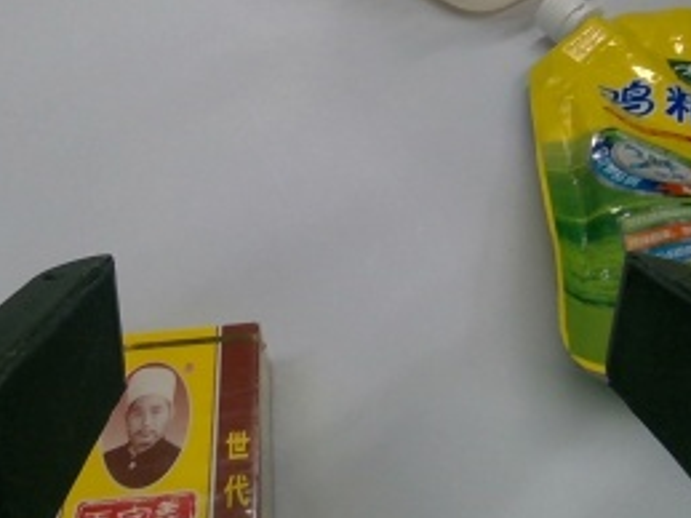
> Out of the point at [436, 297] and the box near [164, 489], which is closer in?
box near [164, 489]
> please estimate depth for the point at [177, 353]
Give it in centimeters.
15.6
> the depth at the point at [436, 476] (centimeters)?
15.8
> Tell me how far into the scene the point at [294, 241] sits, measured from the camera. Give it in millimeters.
210
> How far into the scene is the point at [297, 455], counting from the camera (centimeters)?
16.2
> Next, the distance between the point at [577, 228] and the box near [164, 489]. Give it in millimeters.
138
